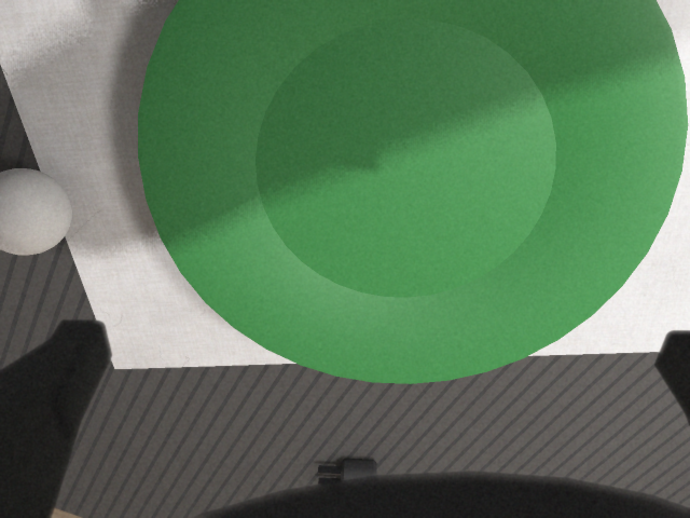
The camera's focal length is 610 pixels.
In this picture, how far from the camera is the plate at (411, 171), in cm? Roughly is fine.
Approximately 30 cm.
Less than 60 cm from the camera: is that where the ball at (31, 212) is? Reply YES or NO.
YES
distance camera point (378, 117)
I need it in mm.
284 mm, roughly.
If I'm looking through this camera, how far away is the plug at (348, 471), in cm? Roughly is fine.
Around 40 cm.
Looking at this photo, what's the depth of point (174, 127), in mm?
281 mm, roughly.
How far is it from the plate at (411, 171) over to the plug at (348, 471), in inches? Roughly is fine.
roughly 8 in
